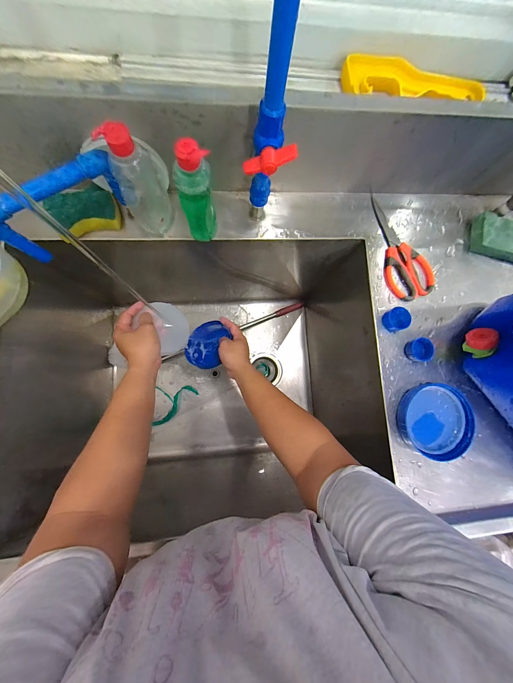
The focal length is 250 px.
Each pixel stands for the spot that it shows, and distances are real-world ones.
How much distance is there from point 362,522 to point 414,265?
0.423 metres

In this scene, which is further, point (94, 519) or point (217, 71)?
point (217, 71)

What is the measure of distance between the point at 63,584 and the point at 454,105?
651 mm

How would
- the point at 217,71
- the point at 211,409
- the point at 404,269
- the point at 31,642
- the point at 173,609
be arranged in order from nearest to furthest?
the point at 31,642 < the point at 173,609 < the point at 217,71 < the point at 404,269 < the point at 211,409

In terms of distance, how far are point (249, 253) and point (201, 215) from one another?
17.26 inches

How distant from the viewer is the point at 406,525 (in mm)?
205

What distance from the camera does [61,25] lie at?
29.0 centimetres

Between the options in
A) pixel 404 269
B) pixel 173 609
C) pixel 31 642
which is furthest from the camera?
pixel 404 269

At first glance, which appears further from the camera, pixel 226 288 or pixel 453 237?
pixel 226 288

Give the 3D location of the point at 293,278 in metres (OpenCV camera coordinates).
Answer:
(0.124, -0.211, 0.826)

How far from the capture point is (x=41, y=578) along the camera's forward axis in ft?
0.648

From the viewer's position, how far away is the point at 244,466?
741mm

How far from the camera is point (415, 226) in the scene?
1.565 feet

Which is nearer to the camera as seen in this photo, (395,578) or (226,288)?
(395,578)

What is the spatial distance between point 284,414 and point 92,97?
1.512ft

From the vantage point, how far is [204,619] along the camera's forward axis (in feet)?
0.656

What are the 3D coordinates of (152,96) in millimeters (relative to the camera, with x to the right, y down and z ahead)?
(-121, -284, 288)

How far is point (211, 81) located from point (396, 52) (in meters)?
0.250

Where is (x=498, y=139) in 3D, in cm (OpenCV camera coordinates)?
(35.4, -29.6, 36.4)

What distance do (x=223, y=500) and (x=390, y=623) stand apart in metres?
0.669

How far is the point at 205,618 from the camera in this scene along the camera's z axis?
20.0 centimetres

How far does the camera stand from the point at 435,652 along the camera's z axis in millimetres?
132

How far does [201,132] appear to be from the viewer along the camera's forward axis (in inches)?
13.04
